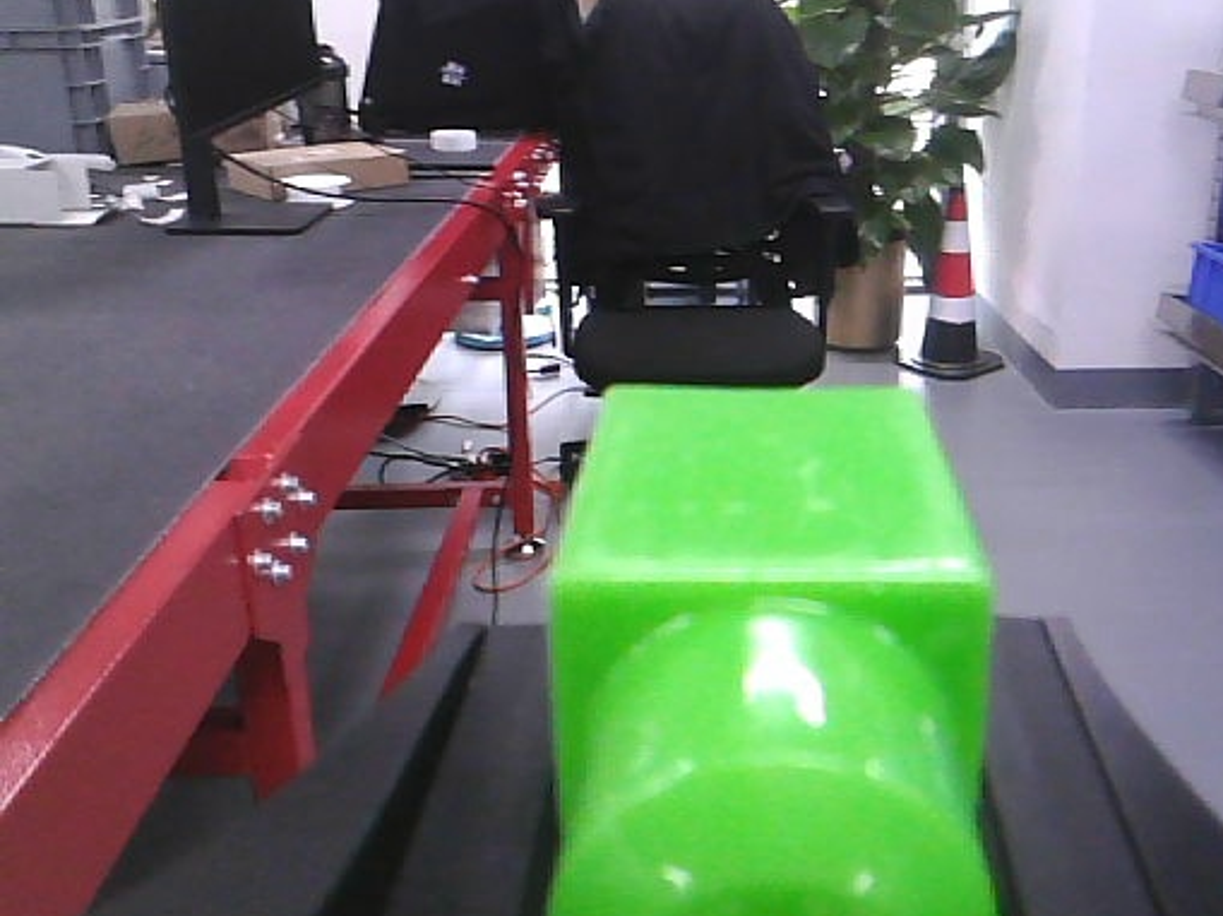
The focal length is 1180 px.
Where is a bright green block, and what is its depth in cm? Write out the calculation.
Position in the image: (770, 534)
Opposite edges: (551, 688), (986, 688)
Size in the image = 986 - 551 = 435 px
Physical size ≈ 3.3 cm
Depth = focal length · physical size / size in the image = 1180 · 3.3 / 435 = 9.0 cm
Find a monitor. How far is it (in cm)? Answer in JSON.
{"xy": [229, 32], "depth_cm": 163.8}
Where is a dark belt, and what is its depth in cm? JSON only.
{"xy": [169, 390], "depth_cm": 103.3}
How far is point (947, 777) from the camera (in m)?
0.082
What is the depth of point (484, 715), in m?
0.098
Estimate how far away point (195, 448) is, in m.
0.912
